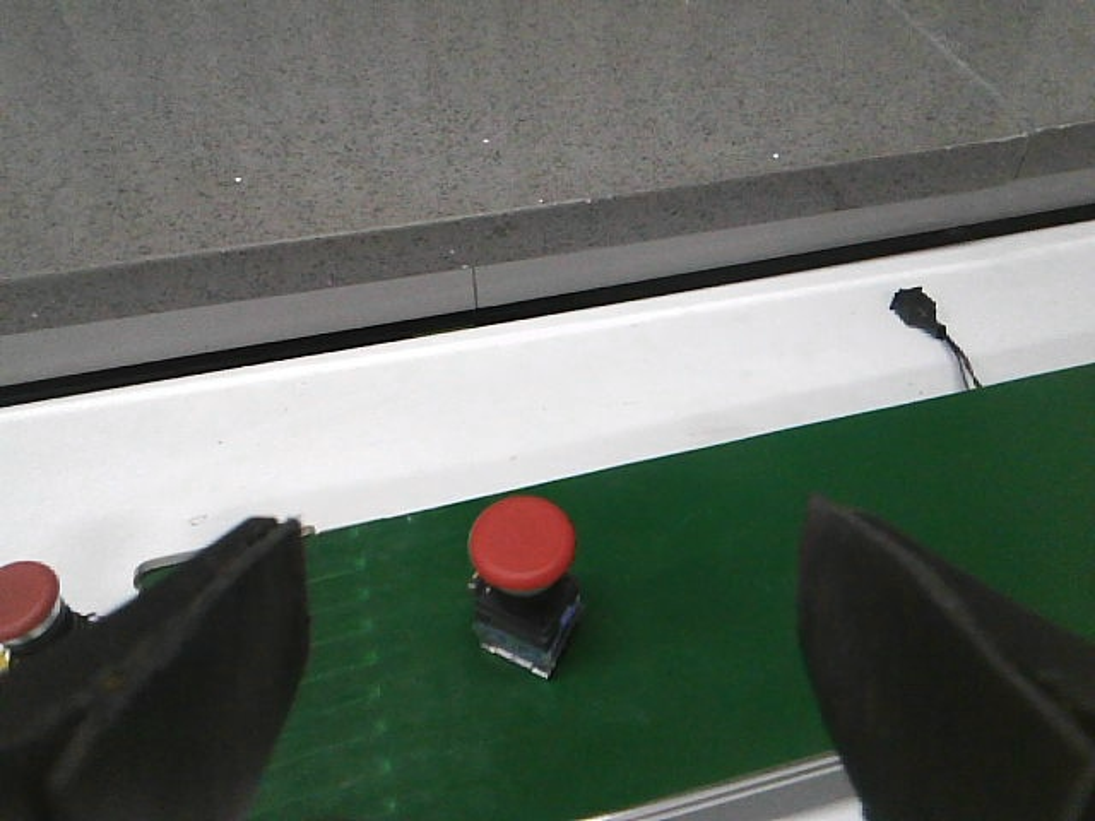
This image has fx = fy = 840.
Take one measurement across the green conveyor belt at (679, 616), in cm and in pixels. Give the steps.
Actual span ≈ 14.5 cm
Opposite edges: (645, 462), (716, 780)
Span in pixels = sqrt((716 - 645)^2 + (780 - 462)^2) = 326 px
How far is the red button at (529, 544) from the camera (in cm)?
30.4
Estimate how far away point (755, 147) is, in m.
0.560
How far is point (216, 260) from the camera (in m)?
0.491
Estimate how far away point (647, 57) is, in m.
0.644
